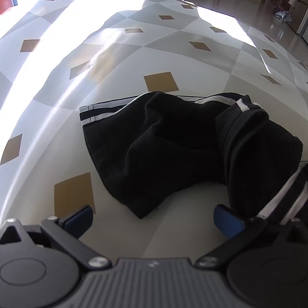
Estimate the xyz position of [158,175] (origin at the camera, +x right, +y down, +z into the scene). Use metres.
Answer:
(0.004, 0.019, 0.156)

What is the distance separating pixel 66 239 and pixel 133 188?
0.09 m

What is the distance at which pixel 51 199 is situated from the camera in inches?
6.43

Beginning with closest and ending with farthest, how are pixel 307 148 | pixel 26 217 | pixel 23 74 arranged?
pixel 26 217, pixel 307 148, pixel 23 74

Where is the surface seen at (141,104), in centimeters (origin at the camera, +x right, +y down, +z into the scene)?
(-1.3, -5.1, 19.0)

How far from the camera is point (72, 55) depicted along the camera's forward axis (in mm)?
330

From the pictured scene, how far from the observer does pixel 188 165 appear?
6.25 inches

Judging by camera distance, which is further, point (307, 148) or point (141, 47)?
point (141, 47)

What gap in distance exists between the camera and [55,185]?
17.1cm

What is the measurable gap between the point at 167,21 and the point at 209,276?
0.59 metres

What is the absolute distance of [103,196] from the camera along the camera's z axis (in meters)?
0.17

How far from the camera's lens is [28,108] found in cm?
26.0

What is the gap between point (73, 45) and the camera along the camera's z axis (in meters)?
0.34

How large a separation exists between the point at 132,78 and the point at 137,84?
17mm

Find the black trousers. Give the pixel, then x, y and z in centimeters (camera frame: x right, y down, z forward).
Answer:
(174,151), at (1.7, -0.2, 15.7)

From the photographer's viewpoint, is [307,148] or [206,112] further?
[307,148]

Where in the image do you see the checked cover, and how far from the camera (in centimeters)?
[44,109], 25.6 centimeters

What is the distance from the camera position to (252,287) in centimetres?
3.8

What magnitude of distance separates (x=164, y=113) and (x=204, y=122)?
39mm
